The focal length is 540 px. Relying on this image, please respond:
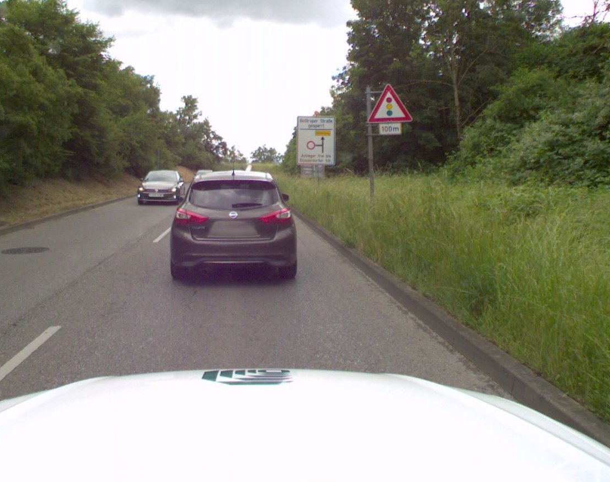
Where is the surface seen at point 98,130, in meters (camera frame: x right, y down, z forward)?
(-10.44, -5.44, 25.46)

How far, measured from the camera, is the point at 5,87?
13469mm

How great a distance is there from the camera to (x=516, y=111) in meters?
22.3

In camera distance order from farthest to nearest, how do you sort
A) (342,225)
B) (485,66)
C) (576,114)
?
(485,66) > (576,114) > (342,225)

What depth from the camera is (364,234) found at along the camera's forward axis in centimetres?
915

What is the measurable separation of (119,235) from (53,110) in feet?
21.8

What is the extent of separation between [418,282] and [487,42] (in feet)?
96.9

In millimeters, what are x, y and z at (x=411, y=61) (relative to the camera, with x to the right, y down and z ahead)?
(5845, -10057, 30232)

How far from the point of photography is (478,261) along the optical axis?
5497 millimetres

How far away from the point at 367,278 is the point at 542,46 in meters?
30.2

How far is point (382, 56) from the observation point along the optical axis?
1155 inches

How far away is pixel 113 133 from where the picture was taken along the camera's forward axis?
27.0m

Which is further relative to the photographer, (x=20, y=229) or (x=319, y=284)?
(x=20, y=229)

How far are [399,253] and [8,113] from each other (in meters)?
11.9

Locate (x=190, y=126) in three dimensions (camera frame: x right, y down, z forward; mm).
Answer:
(-17069, -16543, 75721)

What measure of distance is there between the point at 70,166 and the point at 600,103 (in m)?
22.2

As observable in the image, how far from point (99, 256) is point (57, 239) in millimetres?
2477

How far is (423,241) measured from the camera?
6.77 meters

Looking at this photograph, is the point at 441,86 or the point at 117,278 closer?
the point at 117,278

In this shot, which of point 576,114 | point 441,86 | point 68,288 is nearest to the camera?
point 68,288

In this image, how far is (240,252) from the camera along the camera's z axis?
6.99m

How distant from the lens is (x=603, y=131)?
52.3ft

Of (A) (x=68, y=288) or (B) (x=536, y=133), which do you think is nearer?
(A) (x=68, y=288)
